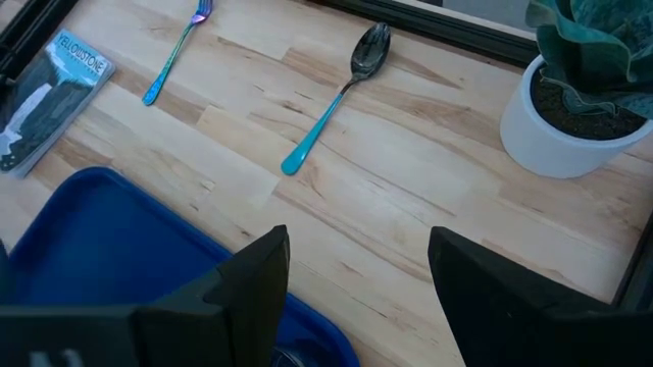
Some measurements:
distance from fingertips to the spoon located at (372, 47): 32.9 cm
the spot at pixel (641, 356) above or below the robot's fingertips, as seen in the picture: below
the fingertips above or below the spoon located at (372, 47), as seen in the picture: below
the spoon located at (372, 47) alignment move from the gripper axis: 3.6 cm to the right and 7.3 cm up
